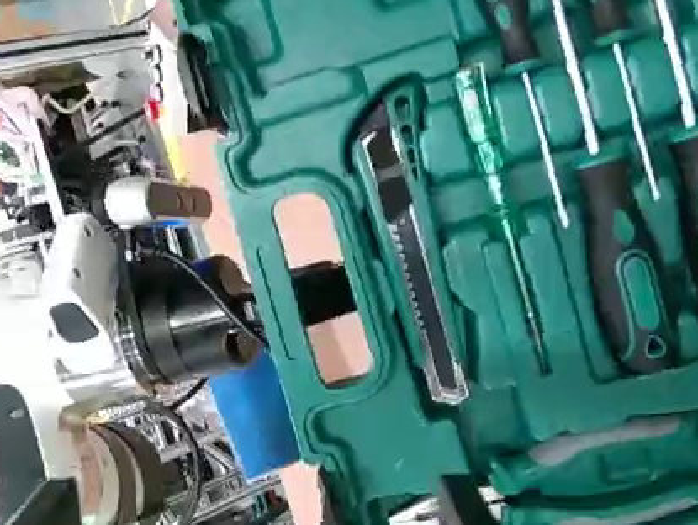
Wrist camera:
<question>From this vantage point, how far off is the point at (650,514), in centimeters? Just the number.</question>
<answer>31.3</answer>
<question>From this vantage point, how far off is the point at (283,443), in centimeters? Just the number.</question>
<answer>102.6</answer>
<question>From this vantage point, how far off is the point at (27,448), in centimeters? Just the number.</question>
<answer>31.3</answer>
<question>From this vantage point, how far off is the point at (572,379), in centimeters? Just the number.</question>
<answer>31.5</answer>
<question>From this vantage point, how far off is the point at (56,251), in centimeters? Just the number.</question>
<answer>32.1</answer>
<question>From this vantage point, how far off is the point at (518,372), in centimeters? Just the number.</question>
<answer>31.8</answer>
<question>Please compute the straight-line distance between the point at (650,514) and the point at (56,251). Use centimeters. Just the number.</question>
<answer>31.3</answer>
